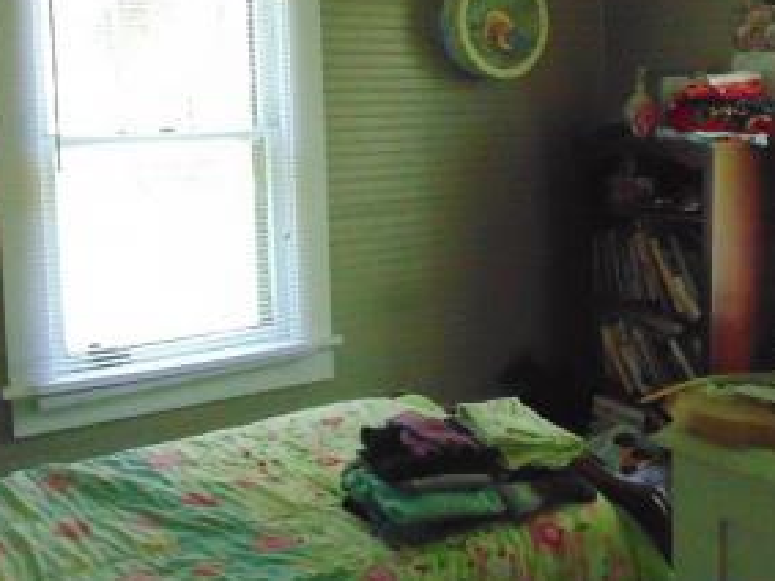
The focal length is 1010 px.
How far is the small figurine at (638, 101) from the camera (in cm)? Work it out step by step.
Edges: (637, 66), (650, 135)
True span ≈ 22.1 cm
Span in pixels = √((650 - 637)² + (135 - 66)²) = 70 px
Depth = focal length × true span / span in pixels = 1010 × 22.1 / 70 = 318.9 cm
